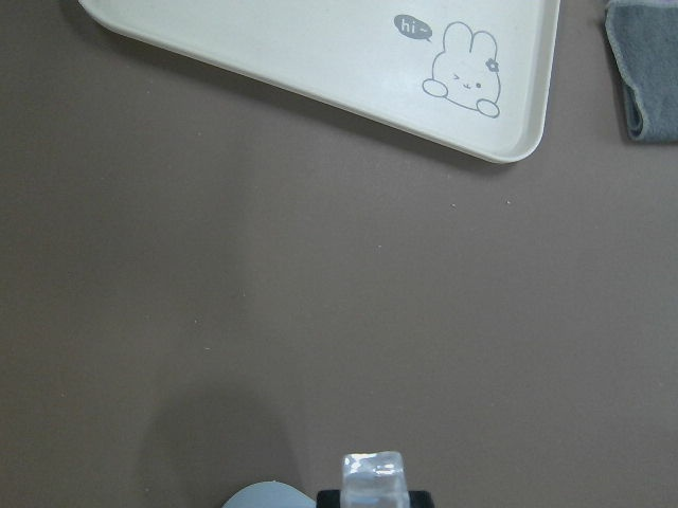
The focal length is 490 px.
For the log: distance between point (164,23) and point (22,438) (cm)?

23.5 centimetres

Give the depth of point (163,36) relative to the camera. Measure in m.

0.282 metres

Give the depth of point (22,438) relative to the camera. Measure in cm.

23.9 centimetres

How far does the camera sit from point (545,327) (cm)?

33.2 centimetres

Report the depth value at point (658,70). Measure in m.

0.383 metres

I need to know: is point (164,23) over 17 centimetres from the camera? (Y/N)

Y

